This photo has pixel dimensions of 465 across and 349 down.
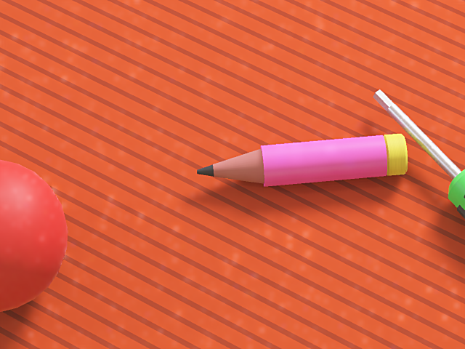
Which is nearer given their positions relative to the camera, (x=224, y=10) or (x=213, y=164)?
(x=213, y=164)

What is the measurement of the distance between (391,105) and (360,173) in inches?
1.48

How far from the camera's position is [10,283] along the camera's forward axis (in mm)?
638

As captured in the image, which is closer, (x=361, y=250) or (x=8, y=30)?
(x=361, y=250)

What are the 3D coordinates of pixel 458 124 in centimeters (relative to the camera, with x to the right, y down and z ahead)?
(10.2, -2.2, 72.3)

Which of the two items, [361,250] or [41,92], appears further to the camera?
[41,92]

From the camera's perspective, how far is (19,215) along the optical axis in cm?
63.7

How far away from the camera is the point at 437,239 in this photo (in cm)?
69.2

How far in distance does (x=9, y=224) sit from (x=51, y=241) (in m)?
0.020

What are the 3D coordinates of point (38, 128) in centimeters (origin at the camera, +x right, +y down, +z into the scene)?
(-8.7, -2.1, 72.5)

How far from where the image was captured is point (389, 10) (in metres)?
0.758

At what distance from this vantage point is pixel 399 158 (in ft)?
2.282

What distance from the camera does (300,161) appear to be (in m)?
0.694

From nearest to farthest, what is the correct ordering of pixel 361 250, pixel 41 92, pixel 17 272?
pixel 17 272 → pixel 361 250 → pixel 41 92

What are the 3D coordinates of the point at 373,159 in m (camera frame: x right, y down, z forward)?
(0.061, -0.006, 0.695)

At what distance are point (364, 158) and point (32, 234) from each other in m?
0.151

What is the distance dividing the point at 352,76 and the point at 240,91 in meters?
0.052

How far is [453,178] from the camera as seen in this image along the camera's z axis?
695mm

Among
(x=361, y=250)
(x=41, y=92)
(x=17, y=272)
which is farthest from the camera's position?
(x=41, y=92)

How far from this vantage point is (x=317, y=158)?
69.4cm

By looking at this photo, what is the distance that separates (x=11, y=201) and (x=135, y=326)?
7.8 centimetres

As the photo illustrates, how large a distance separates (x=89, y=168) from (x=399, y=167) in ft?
0.451

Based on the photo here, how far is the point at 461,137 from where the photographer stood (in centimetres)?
71.9
